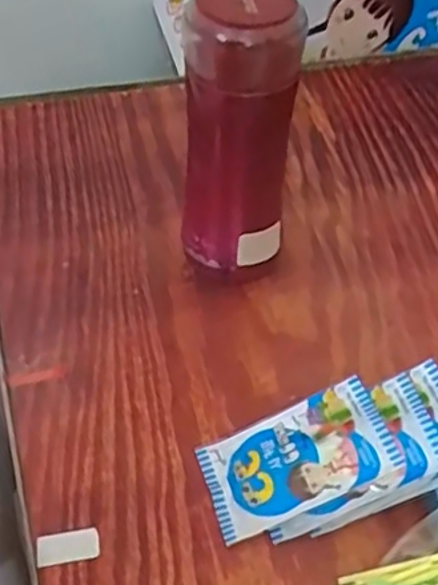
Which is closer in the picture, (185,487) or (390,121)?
(185,487)

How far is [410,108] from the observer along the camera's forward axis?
0.704m

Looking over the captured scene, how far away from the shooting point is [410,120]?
0.688m

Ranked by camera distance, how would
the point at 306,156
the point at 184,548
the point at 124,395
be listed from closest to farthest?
the point at 184,548 → the point at 124,395 → the point at 306,156

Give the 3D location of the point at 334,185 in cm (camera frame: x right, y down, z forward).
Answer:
(9.2, -8.4, 61.7)

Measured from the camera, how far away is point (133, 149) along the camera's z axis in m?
0.635

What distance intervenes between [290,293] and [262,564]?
0.676 ft

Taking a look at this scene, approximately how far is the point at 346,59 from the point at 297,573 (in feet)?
1.765

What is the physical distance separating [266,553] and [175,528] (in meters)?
0.051

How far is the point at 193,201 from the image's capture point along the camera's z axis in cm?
50.8

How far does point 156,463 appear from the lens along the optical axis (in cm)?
43.4

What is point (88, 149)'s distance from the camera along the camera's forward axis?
2.124 feet

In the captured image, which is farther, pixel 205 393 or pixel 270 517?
pixel 205 393

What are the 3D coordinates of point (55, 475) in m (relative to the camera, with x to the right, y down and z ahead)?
(-0.093, 0.103, 0.424)

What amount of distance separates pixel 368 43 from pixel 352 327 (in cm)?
37.6

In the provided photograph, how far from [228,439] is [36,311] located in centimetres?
16.3

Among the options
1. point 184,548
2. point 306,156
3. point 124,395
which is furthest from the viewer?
point 306,156

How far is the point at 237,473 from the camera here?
1.381ft

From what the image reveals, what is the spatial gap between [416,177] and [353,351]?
0.203 m

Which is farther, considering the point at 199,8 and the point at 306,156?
the point at 306,156

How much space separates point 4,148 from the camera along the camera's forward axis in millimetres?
639

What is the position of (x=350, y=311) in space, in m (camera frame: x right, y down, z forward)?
(0.091, 0.013, 0.527)

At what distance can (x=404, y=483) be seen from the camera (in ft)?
1.294
